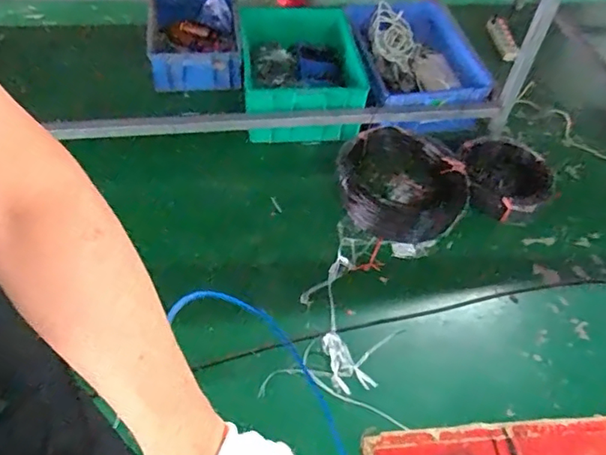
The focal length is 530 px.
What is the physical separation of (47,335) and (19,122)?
15.4cm

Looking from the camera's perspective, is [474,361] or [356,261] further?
[356,261]

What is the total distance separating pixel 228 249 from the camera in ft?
5.144

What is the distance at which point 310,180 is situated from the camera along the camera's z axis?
5.831 ft

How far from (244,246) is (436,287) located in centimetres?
56.6

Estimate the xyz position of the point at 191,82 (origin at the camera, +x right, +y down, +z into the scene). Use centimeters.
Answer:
(-40.5, -52.5, 192.6)

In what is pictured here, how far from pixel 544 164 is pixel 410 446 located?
1437mm

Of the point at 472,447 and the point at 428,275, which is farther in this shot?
the point at 428,275

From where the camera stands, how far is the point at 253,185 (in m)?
1.731

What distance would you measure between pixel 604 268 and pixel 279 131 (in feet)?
3.558

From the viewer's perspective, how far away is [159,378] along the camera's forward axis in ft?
1.294

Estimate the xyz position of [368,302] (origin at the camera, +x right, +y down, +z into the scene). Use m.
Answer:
(0.180, 0.207, 1.466)

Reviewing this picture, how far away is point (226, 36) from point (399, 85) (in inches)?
28.01

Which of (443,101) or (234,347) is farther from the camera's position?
(443,101)

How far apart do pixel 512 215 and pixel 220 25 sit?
4.395 feet

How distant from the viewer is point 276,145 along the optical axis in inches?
72.38

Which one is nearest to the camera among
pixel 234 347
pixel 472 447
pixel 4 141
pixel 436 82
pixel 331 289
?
pixel 4 141

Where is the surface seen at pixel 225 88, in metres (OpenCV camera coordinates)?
(-0.289, -0.519, 1.977)

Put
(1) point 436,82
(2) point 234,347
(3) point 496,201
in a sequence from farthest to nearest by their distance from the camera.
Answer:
(1) point 436,82
(3) point 496,201
(2) point 234,347

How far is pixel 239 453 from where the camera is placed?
44.0cm

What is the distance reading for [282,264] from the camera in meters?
1.542

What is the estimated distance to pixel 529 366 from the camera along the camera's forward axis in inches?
53.69

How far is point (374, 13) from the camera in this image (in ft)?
7.111
